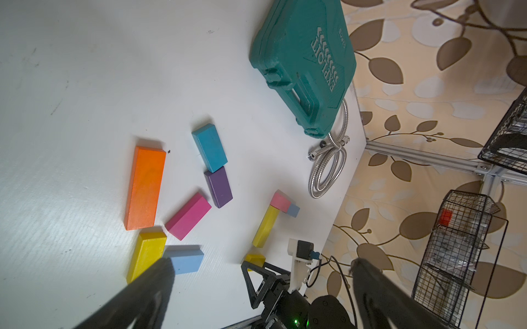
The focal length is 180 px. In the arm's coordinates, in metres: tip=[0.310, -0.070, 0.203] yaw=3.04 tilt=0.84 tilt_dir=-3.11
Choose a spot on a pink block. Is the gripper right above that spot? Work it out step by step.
Pink block: pixel (280, 201)
Where the gripper would land: (146, 172)
Gap right in the image: about 0.242 m
Gap up in the image: about -0.141 m
Image right, in the arm's axes = (cos(yaw), sin(yaw)) = (cos(3.04), sin(3.04)) = (-0.995, 0.101)
Image up, in the arm's axes = (-sin(yaw), cos(yaw)) = (-0.101, -0.995)
Move = gap right * image right + gap up * image up = 0.242 * (-0.995, 0.101) + (-0.141) * (-0.101, -0.995) = (-0.227, 0.165) m
New position = tip + move = (0.310, -0.070) + (-0.227, 0.165) = (0.083, 0.095) m
Distance to move = sqrt((-0.227)^2 + 0.165^2) = 0.281 m
Lined up (within 0.02 m)? 0.281 >= 0.02, so no
